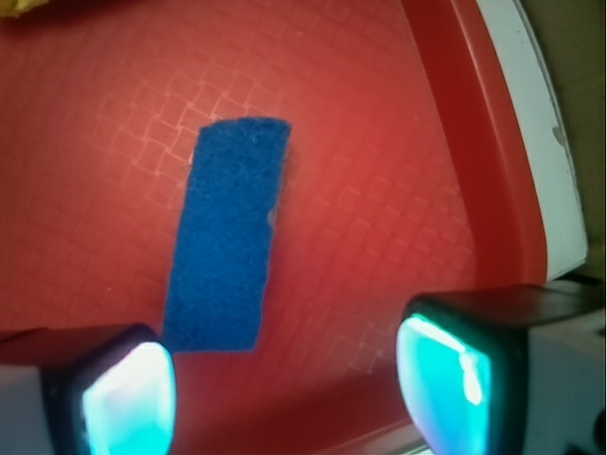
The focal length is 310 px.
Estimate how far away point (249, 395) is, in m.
0.110
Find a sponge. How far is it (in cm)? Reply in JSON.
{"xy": [224, 236], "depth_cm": 8.9}
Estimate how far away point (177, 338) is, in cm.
9.0
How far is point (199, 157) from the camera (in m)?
0.086
